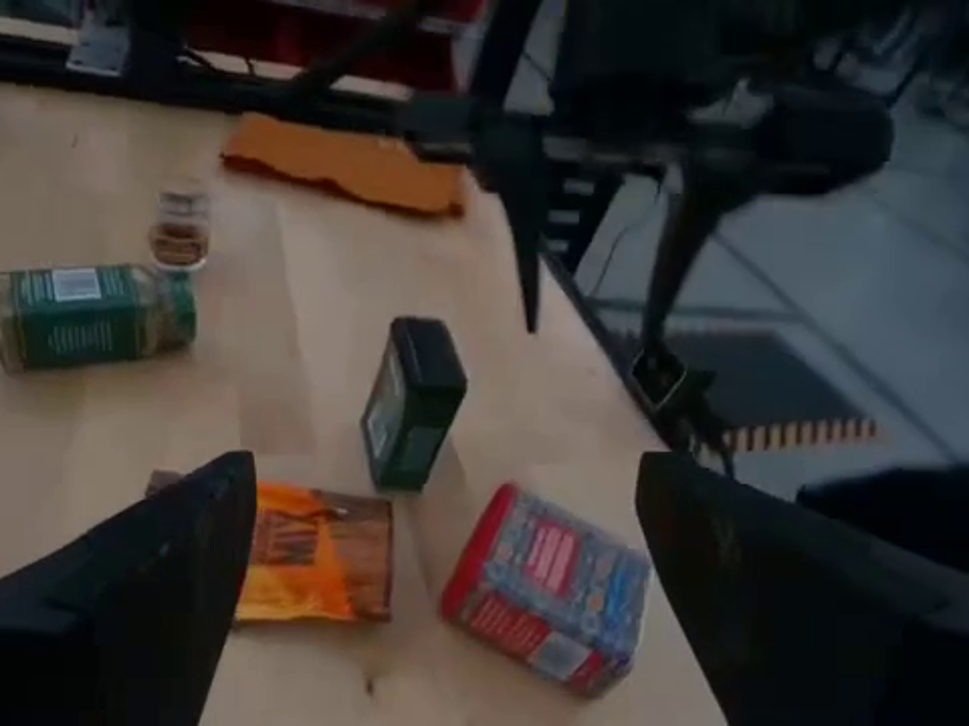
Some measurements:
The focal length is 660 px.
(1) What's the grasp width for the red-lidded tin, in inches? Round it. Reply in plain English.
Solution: 3 in
